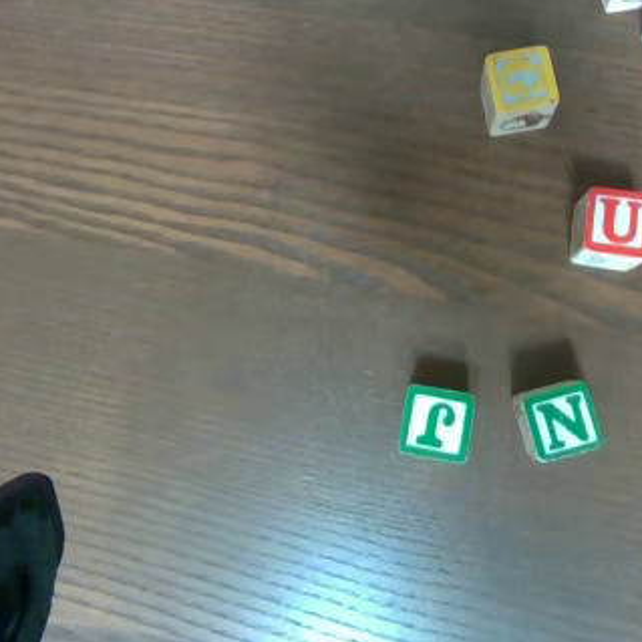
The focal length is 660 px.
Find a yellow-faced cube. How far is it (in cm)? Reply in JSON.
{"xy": [518, 79], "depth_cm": 30.7}
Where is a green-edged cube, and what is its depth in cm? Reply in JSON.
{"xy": [437, 409], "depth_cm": 28.6}
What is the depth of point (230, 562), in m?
0.311
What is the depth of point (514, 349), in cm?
31.8
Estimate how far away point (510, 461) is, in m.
0.309
